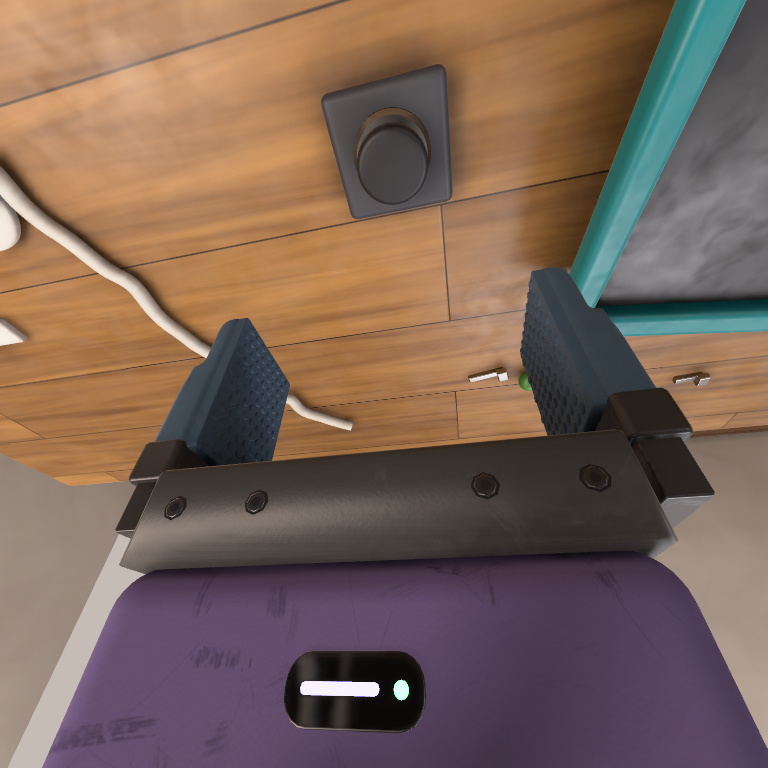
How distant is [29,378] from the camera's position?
520mm

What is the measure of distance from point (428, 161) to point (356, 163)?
5.6cm

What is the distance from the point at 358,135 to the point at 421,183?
0.058m

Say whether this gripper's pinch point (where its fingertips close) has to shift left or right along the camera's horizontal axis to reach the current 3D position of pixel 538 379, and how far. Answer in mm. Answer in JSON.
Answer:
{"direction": "right", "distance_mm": 47}

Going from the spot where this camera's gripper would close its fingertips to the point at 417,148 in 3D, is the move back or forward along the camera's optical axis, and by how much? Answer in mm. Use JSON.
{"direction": "forward", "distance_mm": 112}

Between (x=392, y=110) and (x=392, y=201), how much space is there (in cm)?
5.7

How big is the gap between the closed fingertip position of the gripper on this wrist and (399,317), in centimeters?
30.1

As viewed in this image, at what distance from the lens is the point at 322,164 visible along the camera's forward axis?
298mm

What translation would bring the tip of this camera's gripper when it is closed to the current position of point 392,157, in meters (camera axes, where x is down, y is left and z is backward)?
(-0.142, -0.003, -0.116)

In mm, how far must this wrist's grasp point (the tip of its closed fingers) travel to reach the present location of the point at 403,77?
219

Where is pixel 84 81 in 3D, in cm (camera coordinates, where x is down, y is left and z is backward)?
(-22.3, 22.1, -25.8)

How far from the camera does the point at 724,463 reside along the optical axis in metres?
1.888

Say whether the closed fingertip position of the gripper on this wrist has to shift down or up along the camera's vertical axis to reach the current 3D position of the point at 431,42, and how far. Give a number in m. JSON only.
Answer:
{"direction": "up", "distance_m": 0.217}

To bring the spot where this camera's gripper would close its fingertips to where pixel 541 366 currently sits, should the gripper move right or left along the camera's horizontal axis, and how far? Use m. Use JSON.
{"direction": "right", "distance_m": 0.046}

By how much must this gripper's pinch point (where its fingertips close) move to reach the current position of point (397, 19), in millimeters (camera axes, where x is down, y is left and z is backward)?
(-224, -6, -102)

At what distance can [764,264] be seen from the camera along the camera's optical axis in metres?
0.308

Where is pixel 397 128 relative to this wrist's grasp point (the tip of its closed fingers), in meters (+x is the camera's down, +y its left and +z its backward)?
(-0.153, -0.006, -0.104)

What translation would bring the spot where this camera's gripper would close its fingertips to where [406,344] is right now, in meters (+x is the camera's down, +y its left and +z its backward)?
(-0.034, -0.027, -0.328)

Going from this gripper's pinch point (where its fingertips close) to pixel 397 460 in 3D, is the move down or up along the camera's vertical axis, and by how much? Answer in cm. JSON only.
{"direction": "down", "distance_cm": 3.2}

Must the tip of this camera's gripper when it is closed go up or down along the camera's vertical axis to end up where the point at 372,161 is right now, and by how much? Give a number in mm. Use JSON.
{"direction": "up", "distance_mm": 140}
